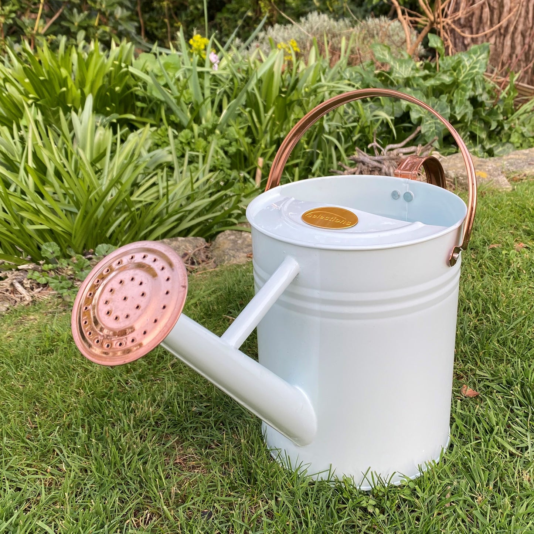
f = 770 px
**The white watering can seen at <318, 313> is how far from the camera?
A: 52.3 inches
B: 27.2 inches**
B

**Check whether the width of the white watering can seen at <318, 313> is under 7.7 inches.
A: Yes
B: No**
B

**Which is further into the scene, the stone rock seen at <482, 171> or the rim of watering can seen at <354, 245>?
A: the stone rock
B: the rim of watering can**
A

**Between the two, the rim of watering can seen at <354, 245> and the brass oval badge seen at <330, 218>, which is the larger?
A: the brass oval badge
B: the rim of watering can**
B

